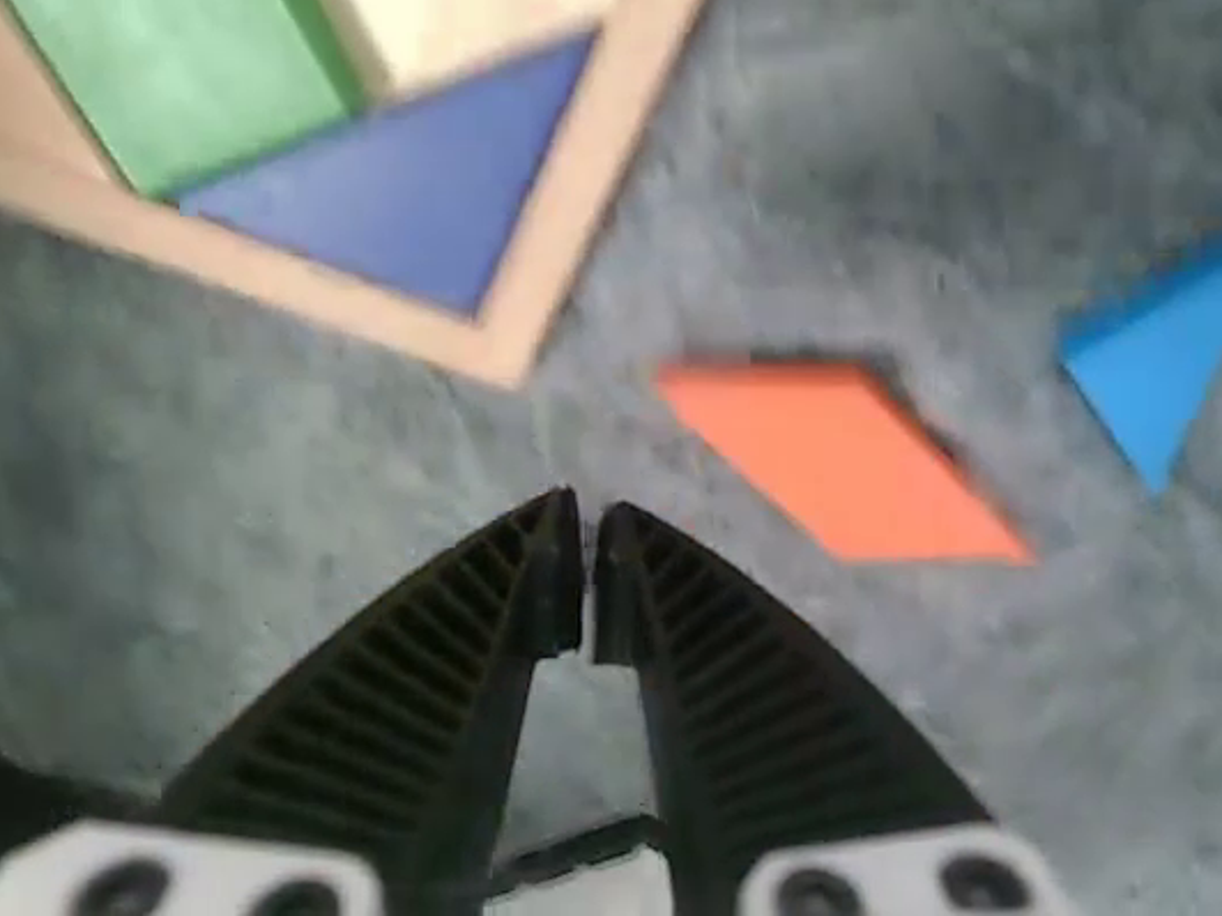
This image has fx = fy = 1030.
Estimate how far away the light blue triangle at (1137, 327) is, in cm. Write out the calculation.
Real span ~ 2.2 cm
Edges: (1092, 306), (1221, 367)
Span in the image = sqrt((1221 - 1092)**2 + (367 - 306)**2) = 143 px
Depth = focal length * real span / span in the image = 1030 * 2.2 / 143 = 15.8 cm
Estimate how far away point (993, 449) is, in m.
0.18
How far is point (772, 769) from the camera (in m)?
0.09
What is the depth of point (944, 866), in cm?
7.5
